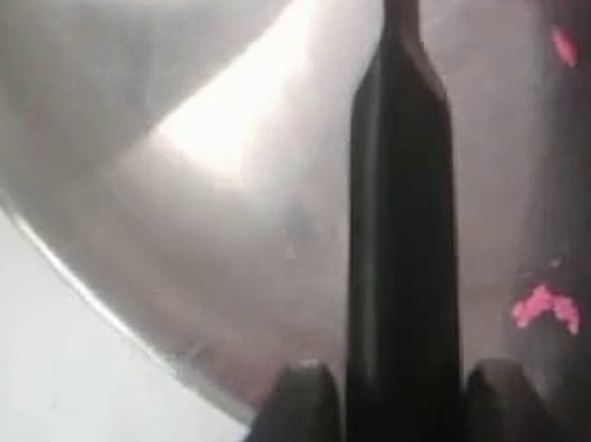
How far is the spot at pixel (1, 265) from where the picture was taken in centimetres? Approximately 20.5 cm.
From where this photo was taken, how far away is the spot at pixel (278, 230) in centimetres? Approximately 15.7 cm.
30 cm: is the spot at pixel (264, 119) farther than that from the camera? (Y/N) N.
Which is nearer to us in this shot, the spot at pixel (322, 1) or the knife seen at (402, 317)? The knife seen at (402, 317).
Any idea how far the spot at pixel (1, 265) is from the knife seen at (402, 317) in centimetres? Approximately 11.9 cm.
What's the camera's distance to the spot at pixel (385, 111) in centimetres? Approximately 11.1 cm.
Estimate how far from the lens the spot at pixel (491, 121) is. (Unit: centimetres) Approximately 13.6 cm.
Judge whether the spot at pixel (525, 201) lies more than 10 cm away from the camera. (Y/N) Y.
